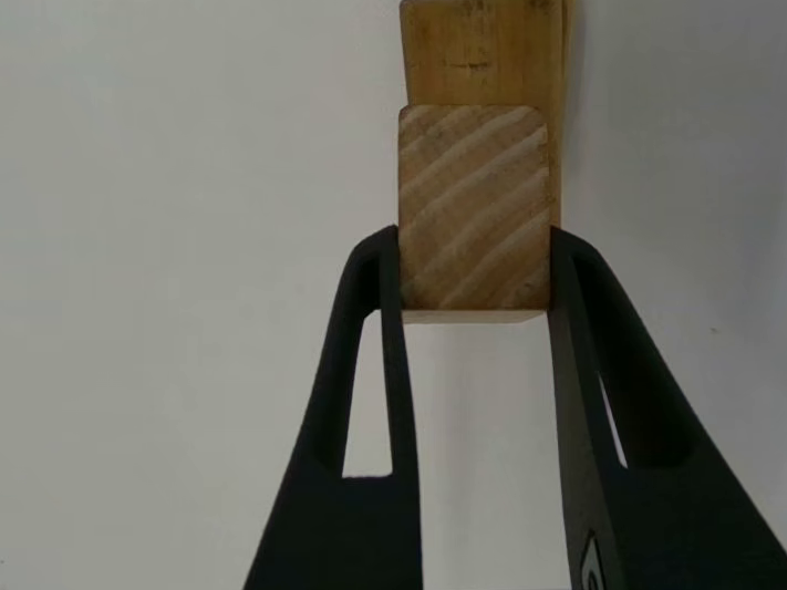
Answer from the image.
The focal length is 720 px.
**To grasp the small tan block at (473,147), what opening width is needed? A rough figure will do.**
Probably around 1 inch.

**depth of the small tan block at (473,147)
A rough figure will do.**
Its depth is about 5 inches.

